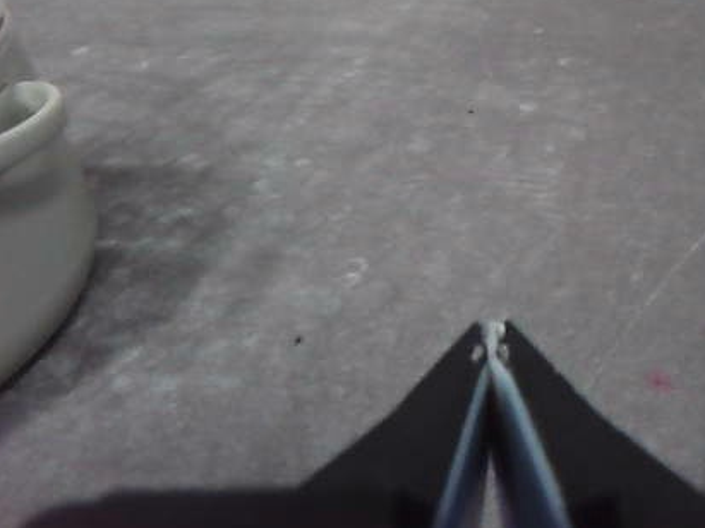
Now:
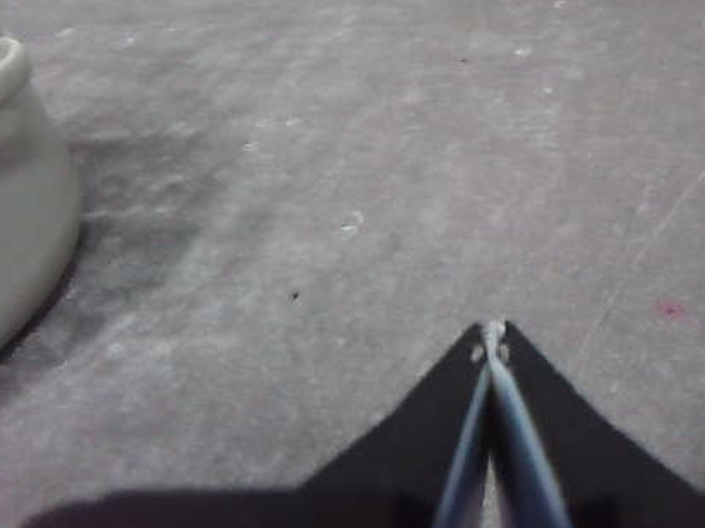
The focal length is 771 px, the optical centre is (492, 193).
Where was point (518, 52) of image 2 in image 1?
[523, 107]
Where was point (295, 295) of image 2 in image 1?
[298, 340]
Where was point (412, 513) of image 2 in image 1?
on the gripper
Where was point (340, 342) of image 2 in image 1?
[340, 390]
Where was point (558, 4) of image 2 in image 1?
[564, 61]
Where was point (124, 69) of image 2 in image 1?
[138, 94]
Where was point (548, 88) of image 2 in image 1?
[550, 146]
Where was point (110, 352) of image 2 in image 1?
[117, 385]
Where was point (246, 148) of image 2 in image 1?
[255, 185]
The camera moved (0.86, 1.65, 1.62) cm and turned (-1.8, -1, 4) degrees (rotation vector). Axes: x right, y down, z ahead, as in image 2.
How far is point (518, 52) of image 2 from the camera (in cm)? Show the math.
In image 1: (523, 107)
Lens distortion: small
Without the rotation = (523, 107) rotated by (1.8, 1, -4) degrees = (530, 80)
Parallax in y = 80 - 52 = 28 px
Pixels from centre = 80 - 193 = -113 px
Depth = (focal length * move down - pixels from centre * move ahead) / parallax = (771 * 1.65 - (-113) * 1.62) / 28 = (1272.15 - (-183.06)) / 28 = 1455.21 / 28 = 52.0 cm
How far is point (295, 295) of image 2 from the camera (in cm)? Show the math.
In image 1: (298, 340)
Lens distortion: small
Without the rotation = (298, 340) rotated by (1.8, 1, -4) degrees = (323, 327)
Parallax in y = 327 - 295 = 32 px
Pixels from centre = 327 - 193 = 134 px
Depth = (focal length * move down - pixels from centre * move ahead) / parallax = (771 * 1.65 - 134 * 1.62) / 32 = (1272.15 - 217.08) / 32 = 1055.07 / 32 = 33.0 cm
